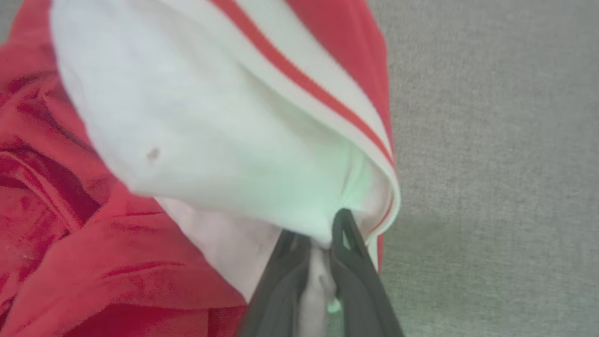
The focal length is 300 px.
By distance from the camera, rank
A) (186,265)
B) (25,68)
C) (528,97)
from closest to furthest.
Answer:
(186,265)
(25,68)
(528,97)

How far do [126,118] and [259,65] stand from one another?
31mm

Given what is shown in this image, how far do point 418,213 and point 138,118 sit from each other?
138 millimetres

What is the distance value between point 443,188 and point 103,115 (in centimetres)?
15.6

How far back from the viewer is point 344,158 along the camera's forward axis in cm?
8.2

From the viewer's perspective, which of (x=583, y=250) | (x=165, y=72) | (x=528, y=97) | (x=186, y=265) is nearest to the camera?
(x=165, y=72)

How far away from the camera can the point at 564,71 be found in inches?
7.37

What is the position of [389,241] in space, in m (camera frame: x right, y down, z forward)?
(0.047, 0.038, 0.152)

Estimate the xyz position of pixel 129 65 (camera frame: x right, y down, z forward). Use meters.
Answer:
(-0.035, -0.021, 0.061)

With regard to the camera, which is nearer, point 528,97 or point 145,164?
point 145,164

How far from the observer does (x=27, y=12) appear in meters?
0.13

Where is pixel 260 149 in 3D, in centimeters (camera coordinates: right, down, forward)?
(-0.9, -0.4, 7.1)

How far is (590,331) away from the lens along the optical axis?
144 mm

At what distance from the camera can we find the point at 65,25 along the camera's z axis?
0.194 feet

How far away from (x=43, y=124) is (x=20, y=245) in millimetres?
51

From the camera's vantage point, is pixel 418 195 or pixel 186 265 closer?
pixel 186 265

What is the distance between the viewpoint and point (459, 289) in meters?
0.15

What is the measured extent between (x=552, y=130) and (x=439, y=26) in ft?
0.32

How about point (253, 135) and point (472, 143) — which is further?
point (472, 143)

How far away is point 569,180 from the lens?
164 millimetres

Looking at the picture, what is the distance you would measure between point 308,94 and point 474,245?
13.5 cm

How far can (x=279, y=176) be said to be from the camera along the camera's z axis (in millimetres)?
75

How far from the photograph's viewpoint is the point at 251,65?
6.4 cm
